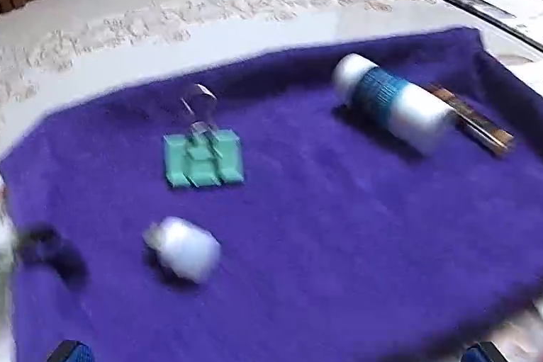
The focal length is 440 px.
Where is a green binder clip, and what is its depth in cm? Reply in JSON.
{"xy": [200, 159], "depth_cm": 24.5}
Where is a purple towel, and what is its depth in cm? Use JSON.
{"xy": [369, 258], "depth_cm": 21.6}
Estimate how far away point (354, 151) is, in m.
0.266
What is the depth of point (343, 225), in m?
0.229
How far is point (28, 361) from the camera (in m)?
0.148
